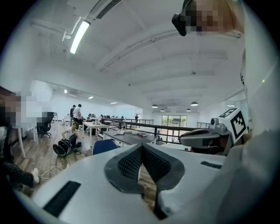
What's the depth to the blue chair at [103, 145]?

2.8 ft

How far into the scene is the point at [164, 54], counting from the camera?

6.9 ft

What distance separates the blue chair at [103, 145] from the point at [155, 57]?

11.1 ft

So which is further, the point at [136, 78] or the point at [91, 89]?

the point at [136, 78]

From where this photo was taken, how far away is the point at [155, 57]?

7.6 ft

What is the direct line distance between the point at [91, 89] and the point at [164, 54]?

11.7 ft

